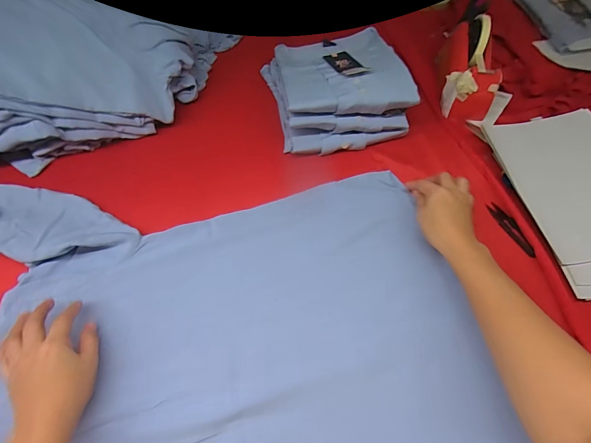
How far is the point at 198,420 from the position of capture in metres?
0.355

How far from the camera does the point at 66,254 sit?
460 mm

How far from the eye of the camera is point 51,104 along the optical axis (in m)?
0.472

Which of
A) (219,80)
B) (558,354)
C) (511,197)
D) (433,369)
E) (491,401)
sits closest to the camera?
(558,354)

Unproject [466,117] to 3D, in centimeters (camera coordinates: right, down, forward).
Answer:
(32.4, -19.6, 60.6)

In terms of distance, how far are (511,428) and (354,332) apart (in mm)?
184

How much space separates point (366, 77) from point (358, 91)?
4.8cm

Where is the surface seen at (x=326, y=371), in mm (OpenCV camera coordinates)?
(39, 190, 404)

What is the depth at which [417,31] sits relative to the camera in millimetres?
834

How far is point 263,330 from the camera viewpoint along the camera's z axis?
41.7 cm

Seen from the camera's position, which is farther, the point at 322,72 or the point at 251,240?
the point at 322,72

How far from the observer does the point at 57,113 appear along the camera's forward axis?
1.583ft

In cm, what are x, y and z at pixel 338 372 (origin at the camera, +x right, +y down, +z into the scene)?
(5.5, 19.1, 40.4)

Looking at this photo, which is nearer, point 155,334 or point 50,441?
point 50,441

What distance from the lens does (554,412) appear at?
0.879ft

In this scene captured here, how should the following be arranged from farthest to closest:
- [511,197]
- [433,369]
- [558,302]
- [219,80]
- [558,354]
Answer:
[219,80], [511,197], [558,302], [433,369], [558,354]

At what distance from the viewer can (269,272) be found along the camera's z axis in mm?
453

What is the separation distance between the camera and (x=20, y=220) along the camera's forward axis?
46.7 centimetres

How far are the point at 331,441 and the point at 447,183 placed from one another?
0.365 m

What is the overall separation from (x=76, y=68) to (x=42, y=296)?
33.6 cm

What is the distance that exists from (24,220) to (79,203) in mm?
73

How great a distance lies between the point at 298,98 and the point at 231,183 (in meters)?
0.203

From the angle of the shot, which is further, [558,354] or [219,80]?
[219,80]
